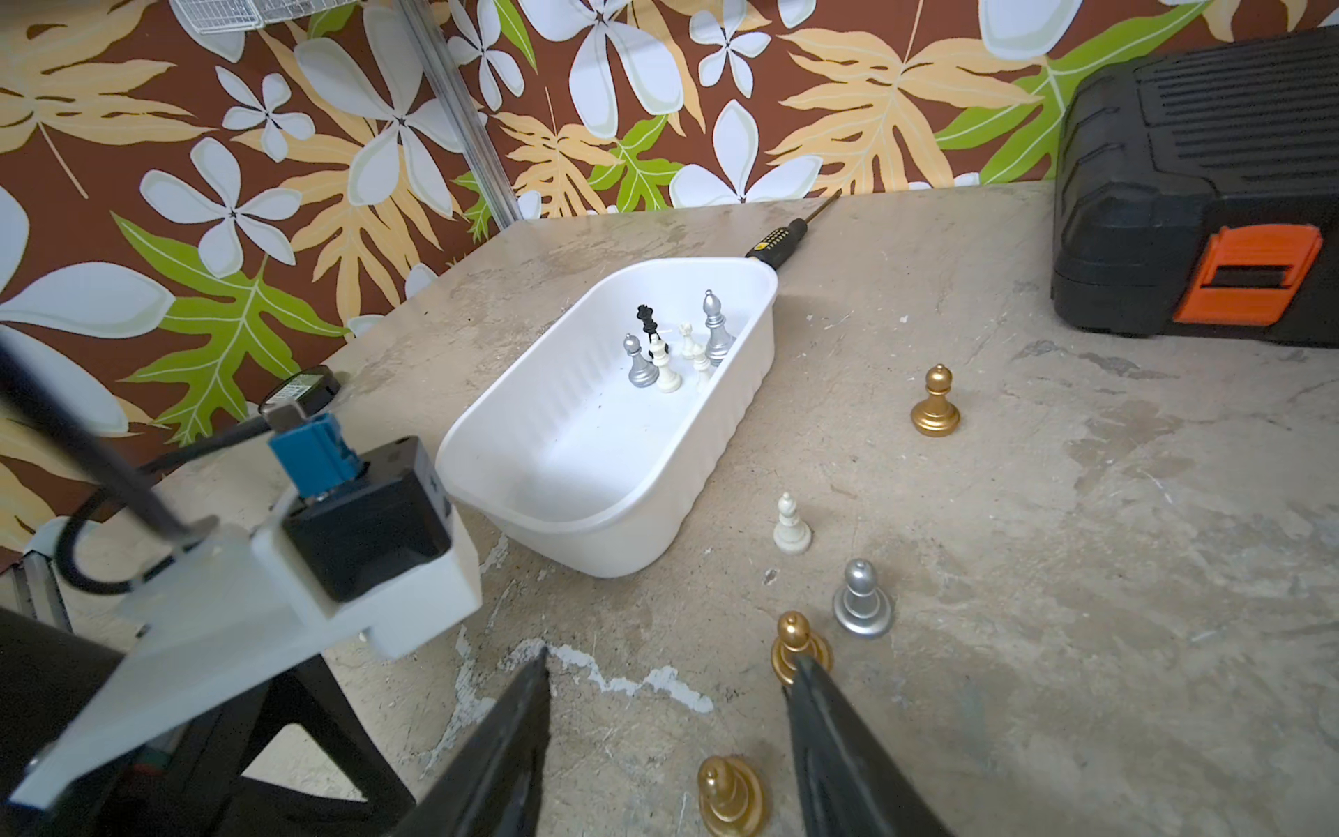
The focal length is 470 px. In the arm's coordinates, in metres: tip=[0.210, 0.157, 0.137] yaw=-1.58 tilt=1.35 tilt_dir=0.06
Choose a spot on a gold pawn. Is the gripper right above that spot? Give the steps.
Gold pawn: pixel (731, 798)
Spot straight below the gripper: below the picture
Offset right in the picture ≈ -0.008 m
Offset up in the picture ≈ 0.007 m
Picture right, in the arm's axes = (cos(yaw), sin(yaw)) = (cos(-1.58), sin(-1.58)) = (-0.009, -1.000)
Picture up, in the arm's axes = (-sin(yaw), cos(yaw)) = (1.000, -0.009)
Move = offset right · picture right + offset up · picture up = -0.008 · (-0.009, -1.000) + 0.007 · (1.000, -0.009) = (0.007, 0.008) m
Goal = tip + move = (0.210, 0.157) + (0.007, 0.008) = (0.217, 0.165) m
Length of the move = √(0.007² + 0.008²) = 0.011 m
Lined up (within 0.02 m)? 0.011 < 0.02, so yes
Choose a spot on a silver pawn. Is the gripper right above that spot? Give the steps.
Silver pawn: pixel (861, 599)
Spot straight below the gripper: below the picture
Offset right in the picture ≈ 0.055 m
Offset up in the picture ≈ 0.071 m
Picture right, in the arm's axes = (cos(yaw), sin(yaw)) = (cos(-1.58), sin(-1.58)) = (-0.009, -1.000)
Picture up, in the arm's axes = (-sin(yaw), cos(yaw)) = (1.000, -0.009)
Move = offset right · picture right + offset up · picture up = 0.055 · (-0.009, -1.000) + 0.071 · (1.000, -0.009) = (0.071, -0.056) m
Goal = tip + move = (0.210, 0.157) + (0.071, -0.056) = (0.281, 0.101) m
Length of the move = √(0.071² + (-0.056)²) = 0.090 m
Lined up (within 0.02 m)? 0.090 ≥ 0.02, so no
